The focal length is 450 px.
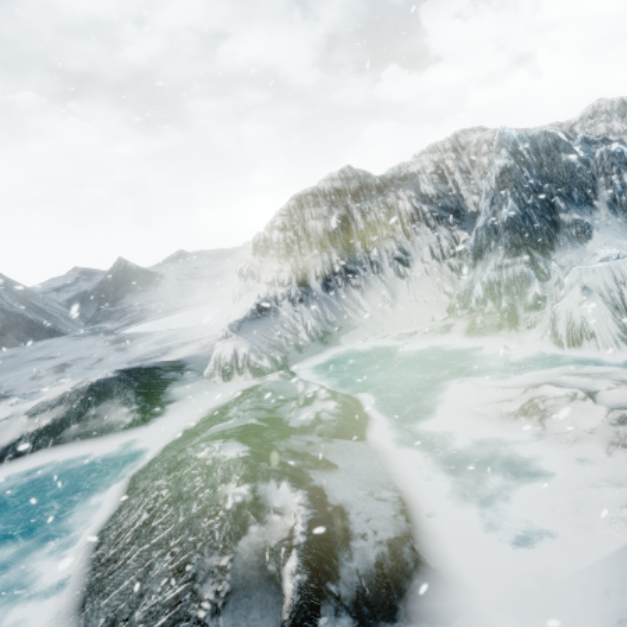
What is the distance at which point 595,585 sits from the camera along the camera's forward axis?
3.91 m

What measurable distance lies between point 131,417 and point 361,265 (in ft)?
26.9

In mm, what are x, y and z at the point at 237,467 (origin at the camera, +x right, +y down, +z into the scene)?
(-894, 1820, 5545)

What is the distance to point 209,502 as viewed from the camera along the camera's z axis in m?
5.27

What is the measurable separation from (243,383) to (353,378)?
2.75 m

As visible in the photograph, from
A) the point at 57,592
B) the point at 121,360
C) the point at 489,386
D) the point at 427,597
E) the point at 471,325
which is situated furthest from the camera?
the point at 121,360

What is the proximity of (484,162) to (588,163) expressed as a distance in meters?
3.94

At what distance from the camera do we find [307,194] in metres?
15.9

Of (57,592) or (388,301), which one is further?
(388,301)

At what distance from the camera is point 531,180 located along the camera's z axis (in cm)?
1349

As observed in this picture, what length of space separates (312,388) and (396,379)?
1866 millimetres

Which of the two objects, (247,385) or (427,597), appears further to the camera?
(247,385)

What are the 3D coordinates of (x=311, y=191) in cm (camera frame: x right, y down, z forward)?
(-5, -448, 1595)

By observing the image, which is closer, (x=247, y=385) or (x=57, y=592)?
(x=57, y=592)

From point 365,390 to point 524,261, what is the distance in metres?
5.92

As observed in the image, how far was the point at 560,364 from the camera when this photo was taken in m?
8.45

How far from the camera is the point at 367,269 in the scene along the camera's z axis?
48.3ft

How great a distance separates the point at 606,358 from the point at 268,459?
6463 millimetres

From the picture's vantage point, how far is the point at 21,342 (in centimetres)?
2572

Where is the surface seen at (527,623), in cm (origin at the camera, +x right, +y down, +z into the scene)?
(179, 256, 384)

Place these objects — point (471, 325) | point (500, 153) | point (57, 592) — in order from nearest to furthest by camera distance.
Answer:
point (57, 592) < point (471, 325) < point (500, 153)

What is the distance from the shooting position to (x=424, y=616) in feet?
13.0

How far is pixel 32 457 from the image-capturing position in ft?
31.7
